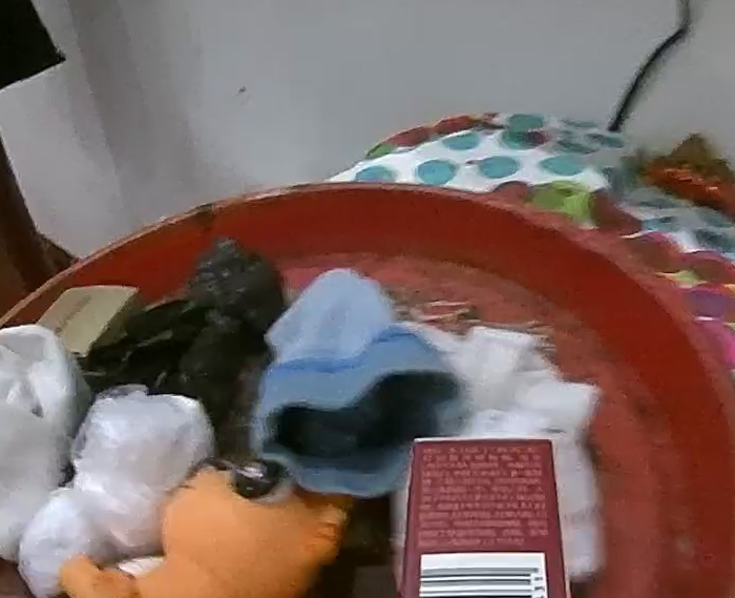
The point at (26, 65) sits 810 mm from the camera.
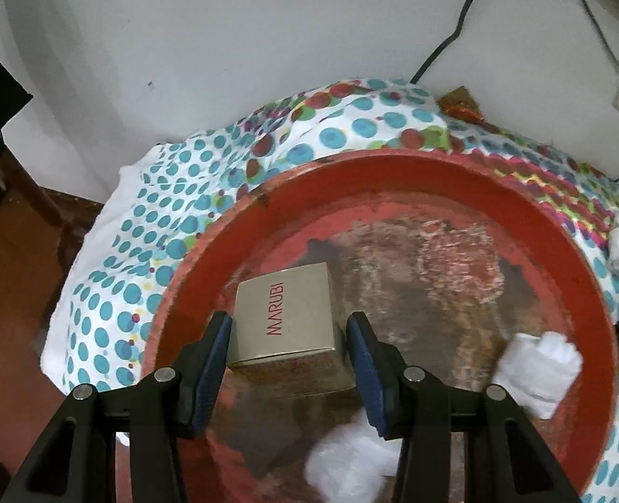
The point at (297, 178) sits 197 mm from the camera.
